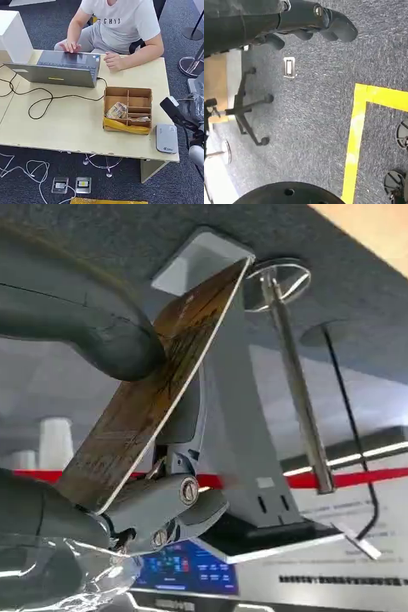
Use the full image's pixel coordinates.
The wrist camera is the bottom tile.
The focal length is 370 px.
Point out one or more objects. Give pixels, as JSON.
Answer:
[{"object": "brownish card", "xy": [156, 387]}]

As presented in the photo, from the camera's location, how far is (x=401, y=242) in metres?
0.347

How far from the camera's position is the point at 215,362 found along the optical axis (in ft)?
3.693

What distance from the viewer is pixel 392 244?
345 mm

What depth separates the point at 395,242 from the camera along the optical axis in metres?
0.345

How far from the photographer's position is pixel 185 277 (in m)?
1.430

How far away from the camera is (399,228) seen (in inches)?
12.97

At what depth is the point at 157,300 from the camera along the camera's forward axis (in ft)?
5.139
